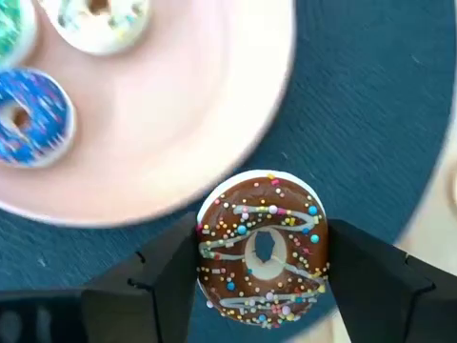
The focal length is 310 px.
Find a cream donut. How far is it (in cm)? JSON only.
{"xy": [101, 25], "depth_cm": 14.4}
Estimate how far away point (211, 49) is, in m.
0.167
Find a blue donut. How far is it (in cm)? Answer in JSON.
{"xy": [20, 89], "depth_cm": 14.6}
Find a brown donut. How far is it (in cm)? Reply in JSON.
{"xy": [262, 293], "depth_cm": 9.3}
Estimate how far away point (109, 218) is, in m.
0.141
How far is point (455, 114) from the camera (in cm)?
18.4
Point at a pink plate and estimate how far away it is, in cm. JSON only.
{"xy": [177, 99], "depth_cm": 16.5}
